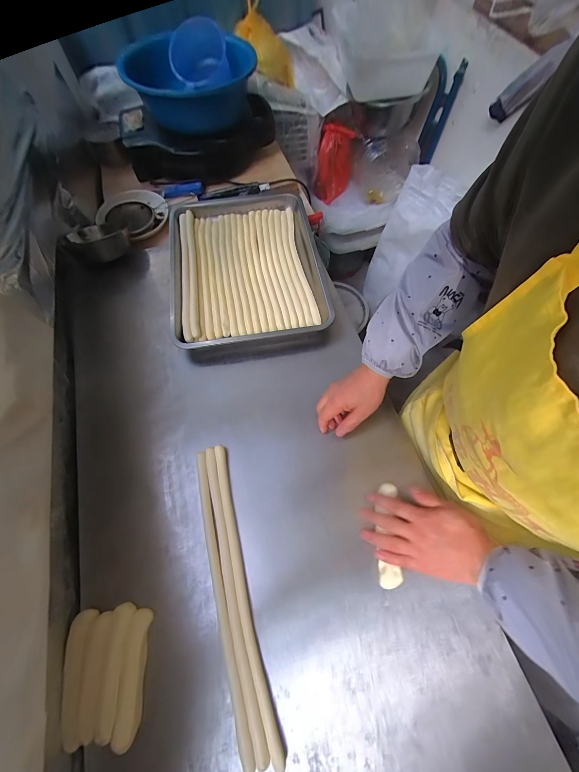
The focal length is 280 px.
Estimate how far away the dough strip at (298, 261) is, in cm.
68.9
